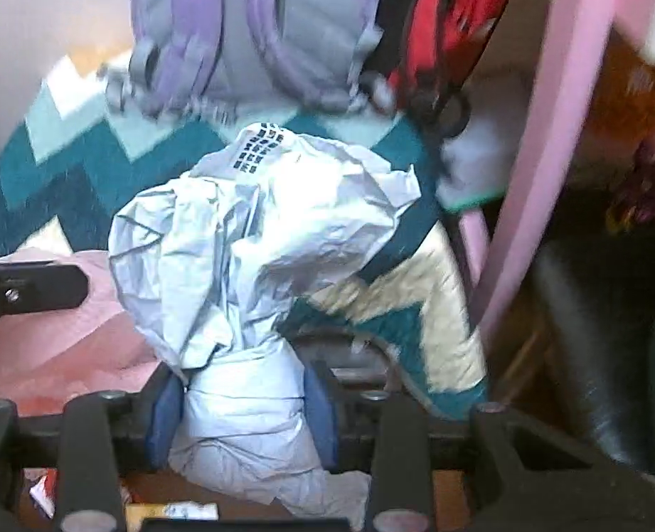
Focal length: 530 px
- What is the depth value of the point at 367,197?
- Approximately 5.0 in.
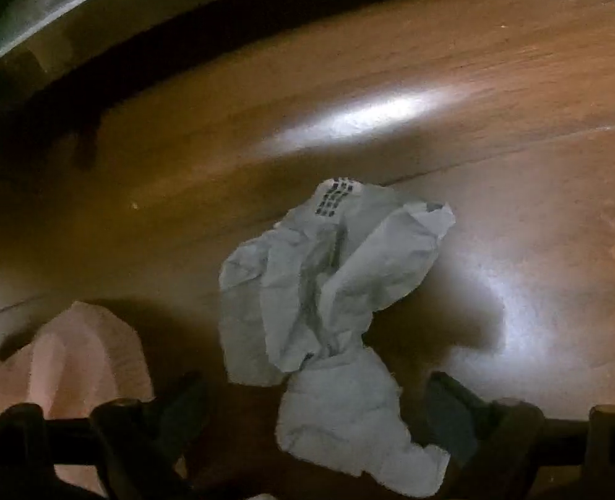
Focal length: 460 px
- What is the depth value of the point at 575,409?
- Approximately 7.6 in.
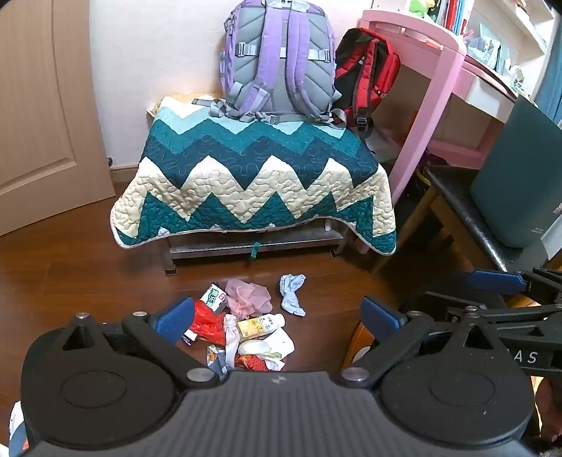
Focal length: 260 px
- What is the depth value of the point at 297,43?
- Approximately 25.3 in.
